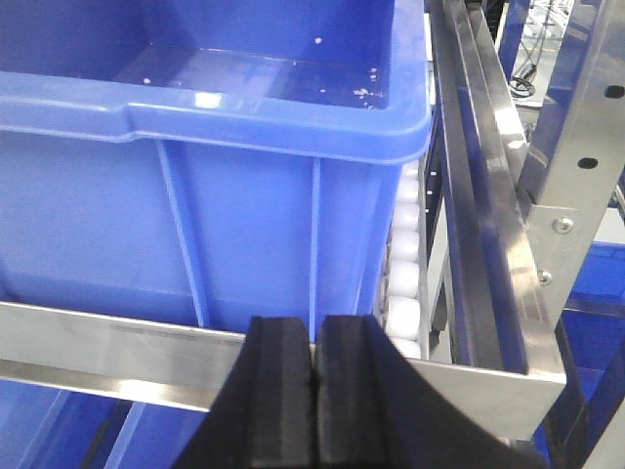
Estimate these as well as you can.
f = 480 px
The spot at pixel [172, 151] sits 8.2 inches from the camera.
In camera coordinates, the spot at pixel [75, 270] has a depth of 11.0 inches.
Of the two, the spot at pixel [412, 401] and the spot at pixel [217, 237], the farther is the spot at pixel [217, 237].
